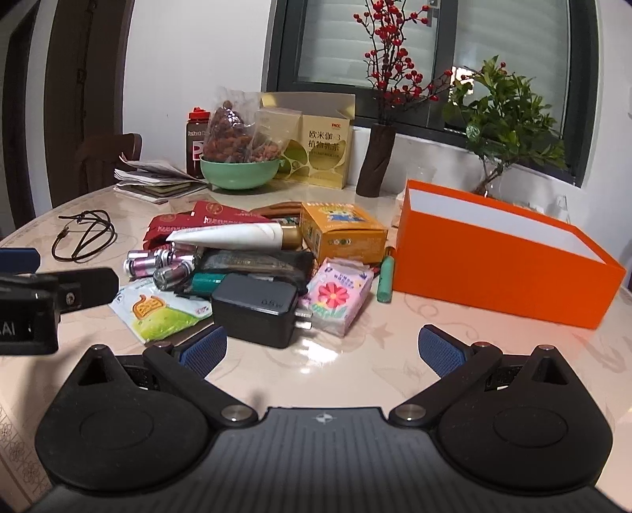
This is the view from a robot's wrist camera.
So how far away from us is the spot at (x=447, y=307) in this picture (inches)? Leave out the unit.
12.0
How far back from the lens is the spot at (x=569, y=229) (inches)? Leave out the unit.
14.7
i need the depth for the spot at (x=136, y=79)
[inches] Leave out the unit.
29.9
